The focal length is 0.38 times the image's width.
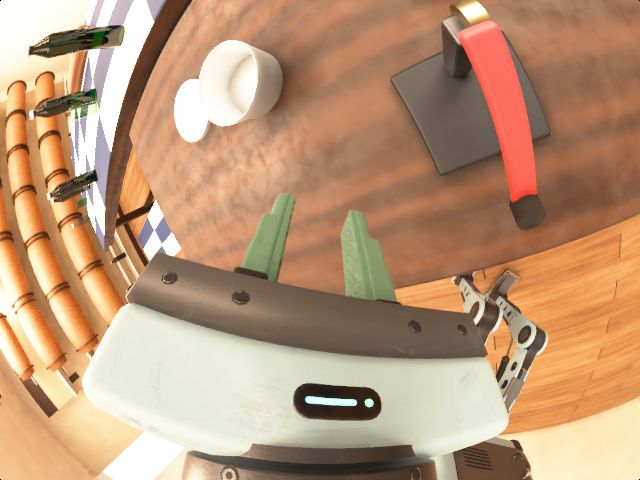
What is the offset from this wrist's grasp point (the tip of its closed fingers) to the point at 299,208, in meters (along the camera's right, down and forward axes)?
(-0.027, -0.027, 0.172)

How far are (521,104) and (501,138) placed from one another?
0.082ft

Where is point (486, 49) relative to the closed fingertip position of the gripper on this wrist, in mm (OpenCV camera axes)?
(75, -70, -87)

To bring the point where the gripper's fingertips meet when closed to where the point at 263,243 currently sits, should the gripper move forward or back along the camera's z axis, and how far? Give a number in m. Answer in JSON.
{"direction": "back", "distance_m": 0.054}

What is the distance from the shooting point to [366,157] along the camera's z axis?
24.9cm

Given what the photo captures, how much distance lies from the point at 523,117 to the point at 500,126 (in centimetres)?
1.6

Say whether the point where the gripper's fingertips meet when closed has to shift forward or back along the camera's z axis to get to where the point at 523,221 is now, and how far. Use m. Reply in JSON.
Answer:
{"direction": "back", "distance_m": 0.024}

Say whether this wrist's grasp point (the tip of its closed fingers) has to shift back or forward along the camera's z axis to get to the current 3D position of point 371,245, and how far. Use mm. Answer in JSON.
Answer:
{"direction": "back", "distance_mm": 33}

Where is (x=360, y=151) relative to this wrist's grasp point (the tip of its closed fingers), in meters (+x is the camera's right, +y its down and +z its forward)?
(0.045, -0.081, 0.097)

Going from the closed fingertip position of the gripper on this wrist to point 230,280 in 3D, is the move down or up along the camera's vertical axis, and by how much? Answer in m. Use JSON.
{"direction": "down", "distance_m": 0.026}

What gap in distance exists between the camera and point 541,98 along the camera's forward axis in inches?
5.05

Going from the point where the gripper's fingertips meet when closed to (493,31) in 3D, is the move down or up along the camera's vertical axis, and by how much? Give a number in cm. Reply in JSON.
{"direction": "up", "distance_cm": 7.6}

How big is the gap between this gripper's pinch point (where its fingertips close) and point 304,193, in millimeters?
164

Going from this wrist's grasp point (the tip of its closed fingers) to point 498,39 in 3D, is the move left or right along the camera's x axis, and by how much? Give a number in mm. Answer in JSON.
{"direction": "right", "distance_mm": 80}

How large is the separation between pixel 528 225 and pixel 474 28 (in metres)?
0.14

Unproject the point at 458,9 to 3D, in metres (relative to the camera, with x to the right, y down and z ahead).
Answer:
(0.066, -0.111, 0.063)

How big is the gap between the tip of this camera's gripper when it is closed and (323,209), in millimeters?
156

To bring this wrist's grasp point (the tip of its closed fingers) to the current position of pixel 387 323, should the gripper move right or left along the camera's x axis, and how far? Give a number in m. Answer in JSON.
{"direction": "right", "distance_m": 0.020}

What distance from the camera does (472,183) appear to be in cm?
20.5

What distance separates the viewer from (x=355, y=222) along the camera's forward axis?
0.14 meters
